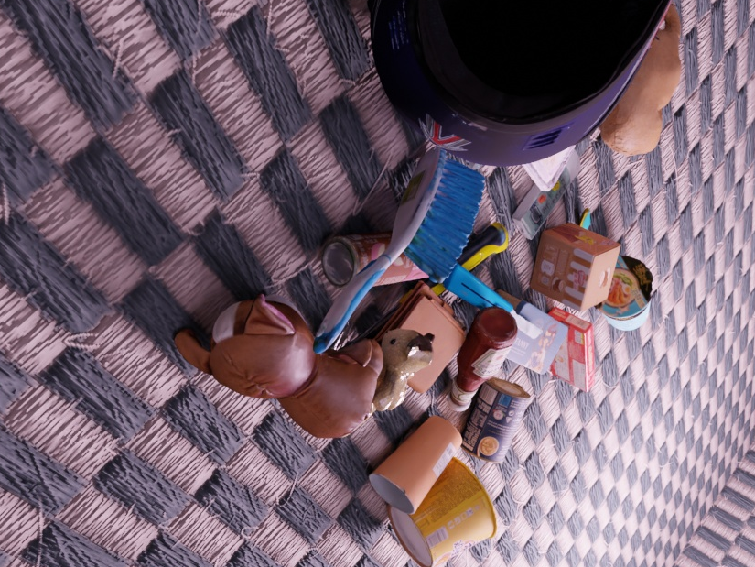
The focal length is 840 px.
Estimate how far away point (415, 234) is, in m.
0.83
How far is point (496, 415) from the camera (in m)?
1.22
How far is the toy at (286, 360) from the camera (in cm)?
82.2
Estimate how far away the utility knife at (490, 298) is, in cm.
109.6
